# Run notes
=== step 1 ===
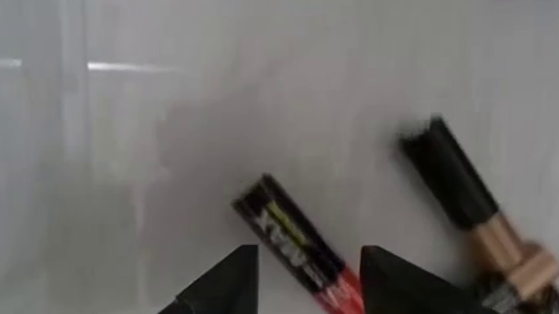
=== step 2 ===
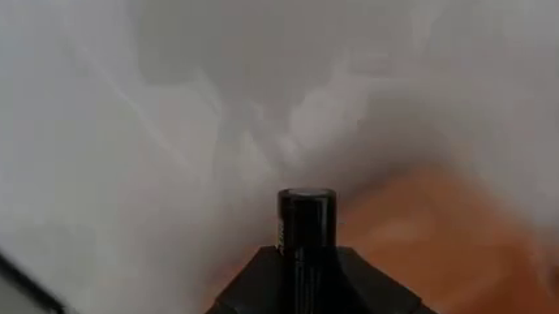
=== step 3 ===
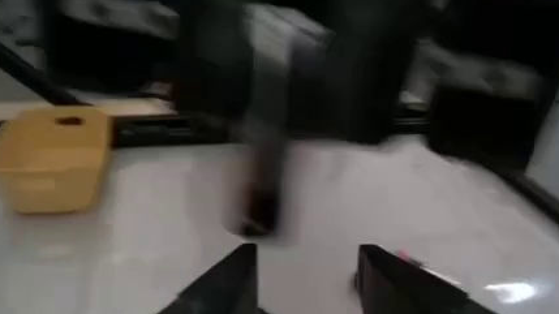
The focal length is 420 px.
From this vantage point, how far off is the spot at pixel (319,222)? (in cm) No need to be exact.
Approximately 46 centimeters.
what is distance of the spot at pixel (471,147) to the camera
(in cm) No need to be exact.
Approximately 16 centimeters.
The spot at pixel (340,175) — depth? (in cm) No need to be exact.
Approximately 55 centimeters.
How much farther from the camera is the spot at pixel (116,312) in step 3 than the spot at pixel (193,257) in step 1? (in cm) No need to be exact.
21 centimeters.
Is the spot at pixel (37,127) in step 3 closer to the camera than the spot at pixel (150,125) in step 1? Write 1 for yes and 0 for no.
0
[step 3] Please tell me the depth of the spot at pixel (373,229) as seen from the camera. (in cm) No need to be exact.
Approximately 45 centimeters.
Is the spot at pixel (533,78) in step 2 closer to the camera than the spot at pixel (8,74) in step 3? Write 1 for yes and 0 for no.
1
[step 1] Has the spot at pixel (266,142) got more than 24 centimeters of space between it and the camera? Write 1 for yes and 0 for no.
0
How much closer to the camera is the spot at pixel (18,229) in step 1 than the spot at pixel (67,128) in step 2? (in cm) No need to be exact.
5 centimeters.
